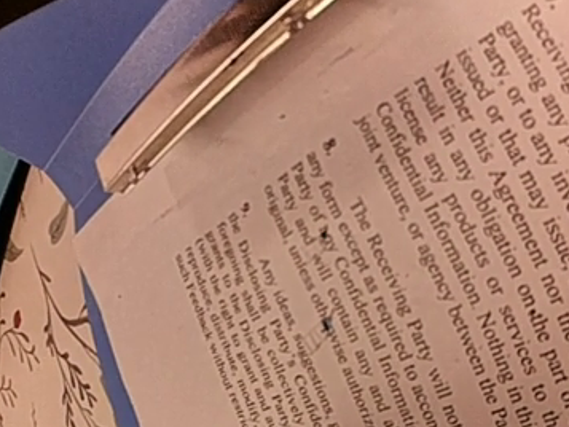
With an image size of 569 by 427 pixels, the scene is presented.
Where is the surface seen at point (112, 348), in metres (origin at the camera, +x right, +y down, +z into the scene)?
(-0.053, 0.039, 0.156)

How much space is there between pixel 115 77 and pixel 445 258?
110mm

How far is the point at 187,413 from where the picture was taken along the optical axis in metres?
0.134

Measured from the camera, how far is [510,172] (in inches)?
3.29

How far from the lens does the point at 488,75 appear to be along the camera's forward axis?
0.087 metres

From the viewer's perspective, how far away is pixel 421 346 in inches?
3.63

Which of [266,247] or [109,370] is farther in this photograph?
[109,370]

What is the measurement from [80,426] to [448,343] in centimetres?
15.6

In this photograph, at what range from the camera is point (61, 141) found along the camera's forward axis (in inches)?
6.75

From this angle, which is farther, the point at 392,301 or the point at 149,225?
the point at 149,225

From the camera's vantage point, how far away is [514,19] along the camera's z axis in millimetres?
84

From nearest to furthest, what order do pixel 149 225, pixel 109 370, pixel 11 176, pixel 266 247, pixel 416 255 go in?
pixel 416 255 < pixel 266 247 < pixel 149 225 < pixel 109 370 < pixel 11 176

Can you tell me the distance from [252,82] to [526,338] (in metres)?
0.080

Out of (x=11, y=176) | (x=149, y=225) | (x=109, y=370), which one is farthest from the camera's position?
(x=11, y=176)

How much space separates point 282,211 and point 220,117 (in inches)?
1.28

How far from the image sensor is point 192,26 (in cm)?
13.4

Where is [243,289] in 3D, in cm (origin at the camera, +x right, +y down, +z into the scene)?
(-0.9, 1.7, 11.9)

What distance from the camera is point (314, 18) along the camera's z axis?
0.366ft

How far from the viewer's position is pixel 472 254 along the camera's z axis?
0.087 metres

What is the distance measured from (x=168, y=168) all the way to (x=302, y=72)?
0.047 meters

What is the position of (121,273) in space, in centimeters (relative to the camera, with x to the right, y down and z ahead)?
(-4.6, 1.6, 14.7)

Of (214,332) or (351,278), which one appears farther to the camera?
(214,332)

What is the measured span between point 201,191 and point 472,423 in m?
0.078
